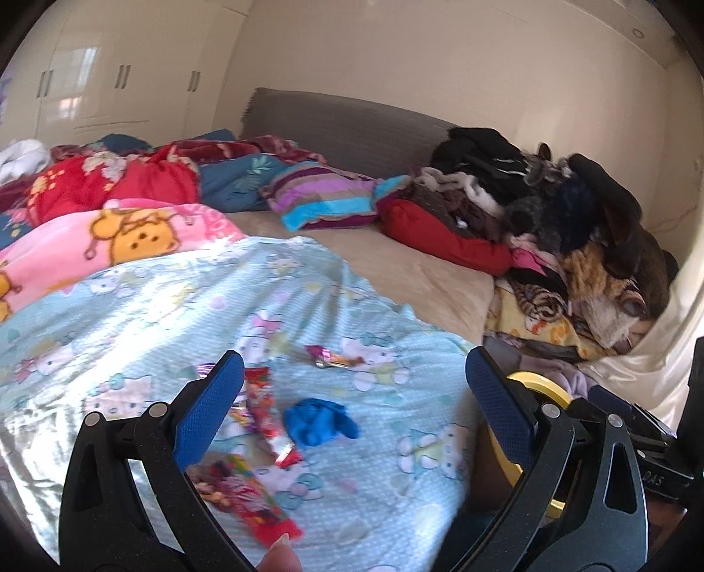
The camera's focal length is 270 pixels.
Query: depth of the surface at [156, 409]
In cm, please. Roughly is fine. Answer in a sentence.
Result: It's about 6 centimeters away.
Query: The surface at [467, 162] farther than the surface at [159, 239] by (cm)? Roughly is fine. Tell me briefly.
Result: 62 centimeters behind.
Query: Determine whether the surface at [172, 332] is positioned at a distance of less than 70 centimeters from the camera. Reply YES or NO.
Result: YES
Query: How far away from the viewer does the surface at [496, 96] sit (cm)? Roughly is fine. Tell me briefly.
Result: Approximately 128 centimeters.
Query: What's the distance from my viewpoint to the surface at [291, 54] (cm)? Roughly is fine. Answer in a sentence.
Result: The depth is 174 centimeters.
